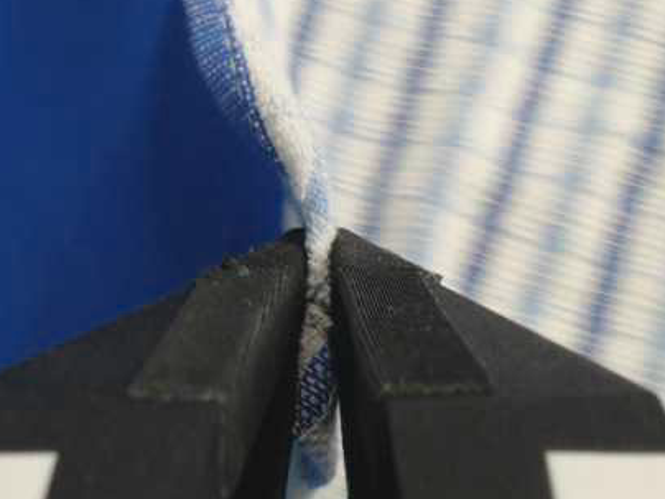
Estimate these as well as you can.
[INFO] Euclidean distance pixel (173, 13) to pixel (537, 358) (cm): 16.4
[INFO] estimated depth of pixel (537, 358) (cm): 10.1
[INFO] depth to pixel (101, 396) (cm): 9.3
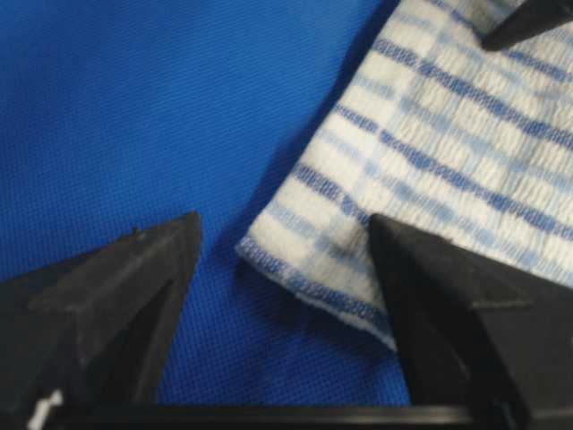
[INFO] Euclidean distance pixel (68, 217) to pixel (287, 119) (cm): 7.4
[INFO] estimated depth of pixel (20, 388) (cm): 8.5
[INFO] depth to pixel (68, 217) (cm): 17.0
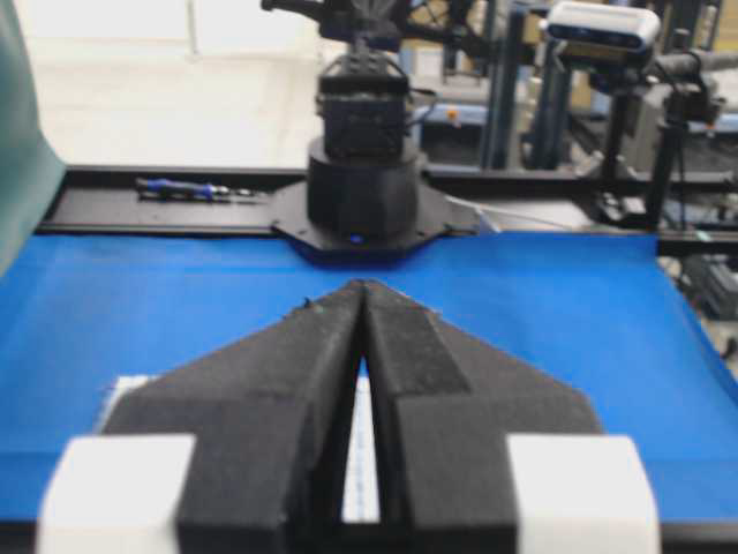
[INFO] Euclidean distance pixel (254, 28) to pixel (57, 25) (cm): 126.5
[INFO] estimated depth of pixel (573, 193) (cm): 94.5
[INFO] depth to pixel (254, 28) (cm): 450.6
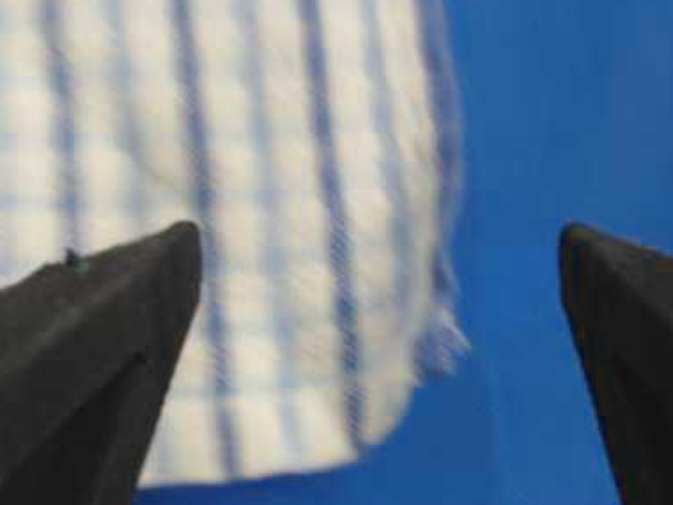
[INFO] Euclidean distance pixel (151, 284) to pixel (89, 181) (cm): 9.6
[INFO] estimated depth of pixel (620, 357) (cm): 13.6
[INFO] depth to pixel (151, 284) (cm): 14.2
